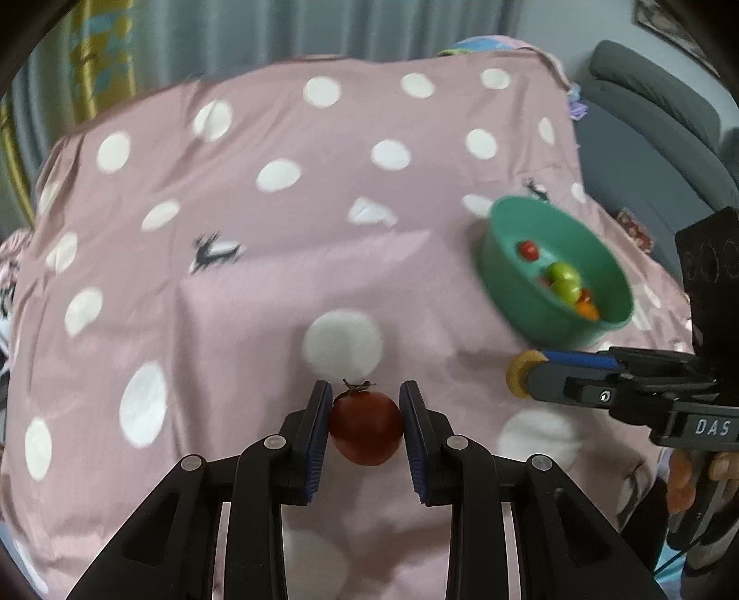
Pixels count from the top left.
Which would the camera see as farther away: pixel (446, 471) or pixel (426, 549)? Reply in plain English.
Pixel (426, 549) is the farther one.
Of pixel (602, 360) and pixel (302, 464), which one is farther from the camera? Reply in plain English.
Pixel (602, 360) is farther.
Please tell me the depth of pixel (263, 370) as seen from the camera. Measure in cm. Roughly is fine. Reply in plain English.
The depth is 23 centimetres.
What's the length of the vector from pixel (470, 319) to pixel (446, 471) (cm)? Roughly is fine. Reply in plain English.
Estimated: 19 centimetres.
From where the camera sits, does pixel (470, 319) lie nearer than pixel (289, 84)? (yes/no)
yes
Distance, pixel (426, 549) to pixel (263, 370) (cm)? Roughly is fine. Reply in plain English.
Roughly 19 centimetres.
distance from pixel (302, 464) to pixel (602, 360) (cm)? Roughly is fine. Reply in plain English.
Looks like 15 centimetres.
